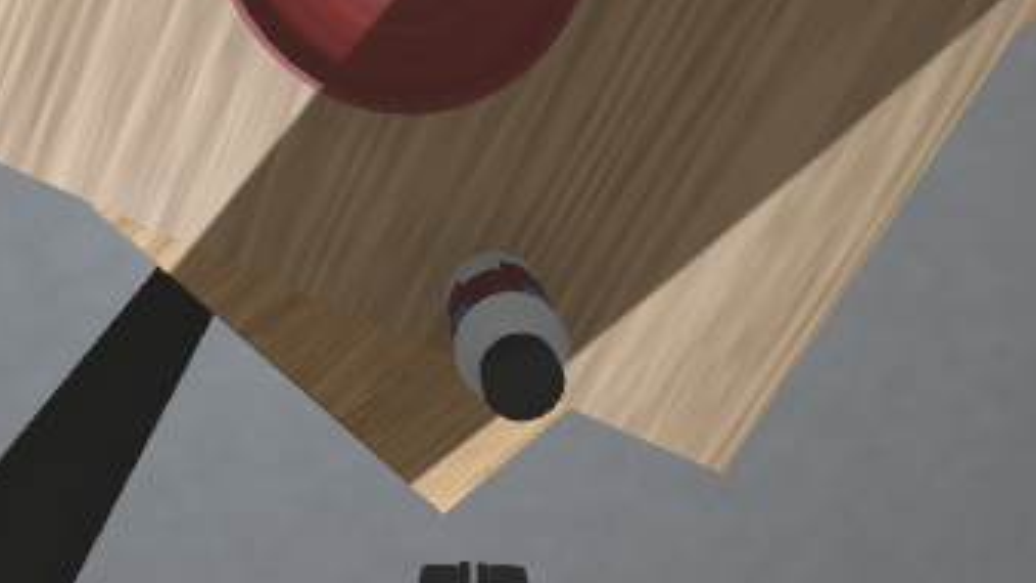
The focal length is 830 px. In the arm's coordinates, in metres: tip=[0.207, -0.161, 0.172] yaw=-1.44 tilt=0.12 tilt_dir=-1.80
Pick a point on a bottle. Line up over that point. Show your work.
Bottle: pixel (507, 335)
Where the gripper would land: (420, 230)
Gap right in the image ~ 0.029 m
Gap up in the image ~ -0.019 m
Image right, in the arm's axes = (cos(yaw), sin(yaw)) = (cos(-1.44), sin(-1.44)) = (0.130, -0.991)
Image up, in the arm's axes = (-sin(yaw), cos(yaw)) = (0.991, 0.130)
Move = gap right * image right + gap up * image up = 0.029 * (0.130, -0.991) + (-0.019) * (0.991, 0.130) = (-0.015, -0.031) m
Goal = tip + move = (0.207, -0.161) + (-0.015, -0.031) = (0.192, -0.192) m
Distance to move = sqrt((-0.015)**2 + (-0.031)**2) = 0.034 m
Lined up already (within 0.02 m)? 0.034 >= 0.02, so no
